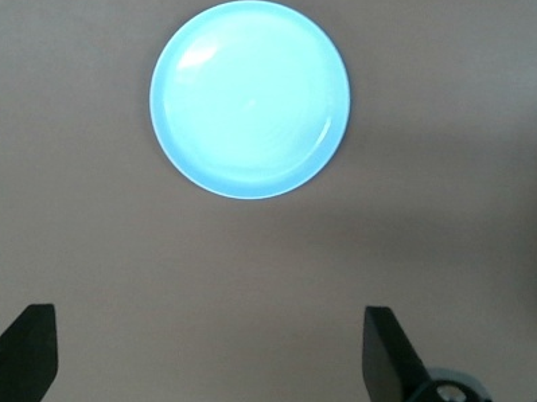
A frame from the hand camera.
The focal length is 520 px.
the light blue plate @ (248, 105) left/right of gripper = Right.
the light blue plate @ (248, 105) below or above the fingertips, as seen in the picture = Above.
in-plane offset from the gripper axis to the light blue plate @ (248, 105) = Right: 15 millimeters and up: 64 millimeters.
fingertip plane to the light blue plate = 343 millimeters.
